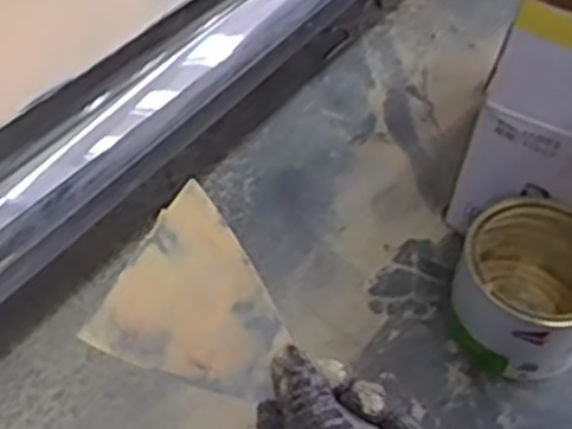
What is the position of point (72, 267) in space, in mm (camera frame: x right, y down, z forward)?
(-264, 66, 1072)

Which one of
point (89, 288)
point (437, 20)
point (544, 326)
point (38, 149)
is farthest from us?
point (437, 20)

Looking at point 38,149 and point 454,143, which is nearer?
point 38,149

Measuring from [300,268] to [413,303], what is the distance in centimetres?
14.1

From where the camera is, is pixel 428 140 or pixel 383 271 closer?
pixel 383 271

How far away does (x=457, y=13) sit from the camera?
4.321 feet

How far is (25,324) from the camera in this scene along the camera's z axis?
1014 millimetres

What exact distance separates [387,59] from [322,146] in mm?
188

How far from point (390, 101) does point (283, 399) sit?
2.702 ft

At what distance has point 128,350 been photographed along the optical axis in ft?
1.663

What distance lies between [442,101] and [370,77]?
0.106 m

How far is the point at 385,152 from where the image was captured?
3.855 feet

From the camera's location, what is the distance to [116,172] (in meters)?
0.657

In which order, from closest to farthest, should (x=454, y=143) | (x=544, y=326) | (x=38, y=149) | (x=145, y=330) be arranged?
1. (x=145, y=330)
2. (x=38, y=149)
3. (x=544, y=326)
4. (x=454, y=143)

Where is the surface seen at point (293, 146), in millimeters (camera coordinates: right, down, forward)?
(9, -93, 1202)

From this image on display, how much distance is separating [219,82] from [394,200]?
0.468 metres

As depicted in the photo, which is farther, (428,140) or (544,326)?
(428,140)

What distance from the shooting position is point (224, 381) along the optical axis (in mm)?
495

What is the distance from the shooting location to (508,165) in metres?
0.986

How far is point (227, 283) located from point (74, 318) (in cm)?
58.0

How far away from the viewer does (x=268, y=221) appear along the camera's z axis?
3.705 ft

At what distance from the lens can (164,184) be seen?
1.137m

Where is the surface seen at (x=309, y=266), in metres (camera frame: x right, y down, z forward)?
(0.029, 0.063, 1.073)
